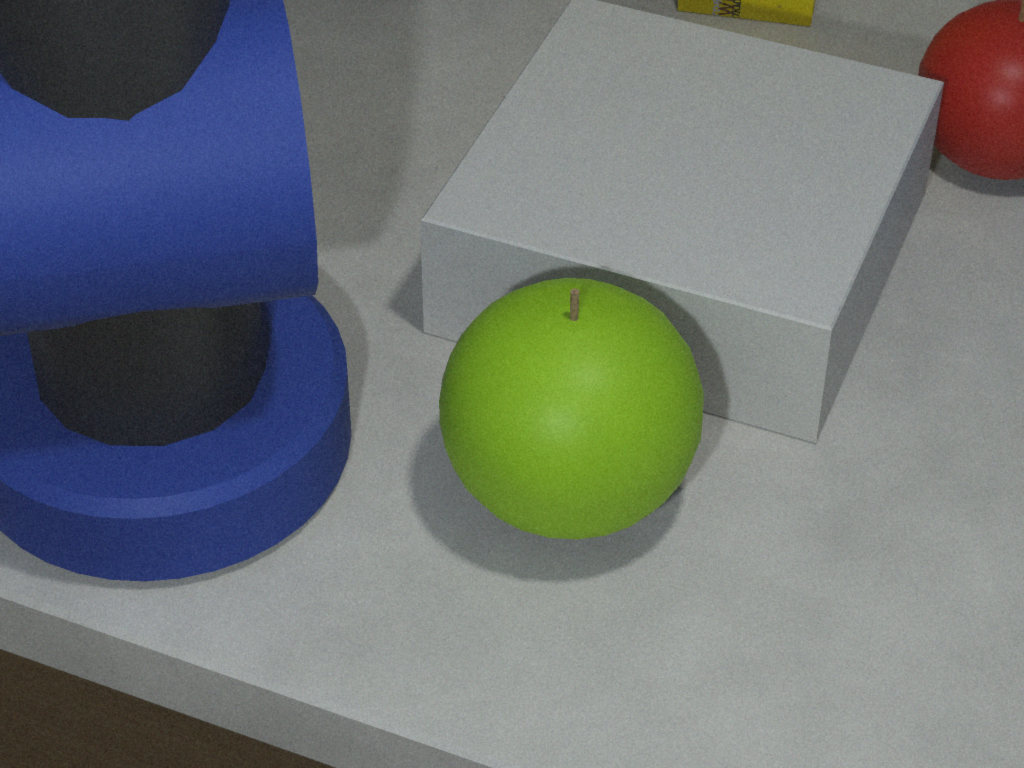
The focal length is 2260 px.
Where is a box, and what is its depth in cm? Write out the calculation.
Pixel: (694, 198)
Edges: (471, 146), (892, 266)
Size in the image = sqrt((892 - 471)^2 + (266 - 146)^2) = 438 px
Actual size ≈ 14.5 cm
Depth = focal length * actual size / size in the image = 2260 * 14.5 / 438 = 74.8 cm
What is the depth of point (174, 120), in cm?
58.2
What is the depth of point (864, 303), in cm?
72.2
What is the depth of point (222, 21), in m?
0.594
